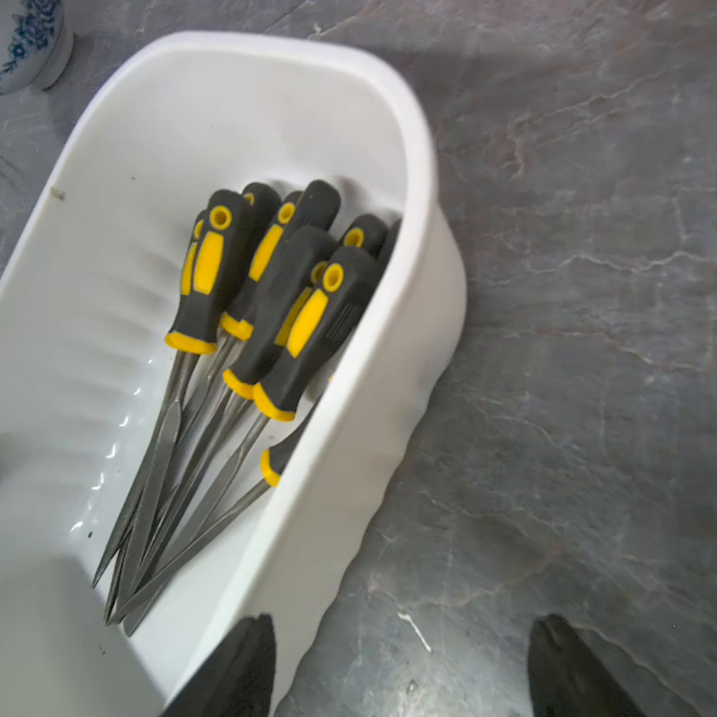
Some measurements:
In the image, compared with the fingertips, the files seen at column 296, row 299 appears higher.
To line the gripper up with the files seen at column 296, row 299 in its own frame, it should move 0.03 m to the left and 0.04 m up.
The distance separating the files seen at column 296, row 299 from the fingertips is 0.10 m.
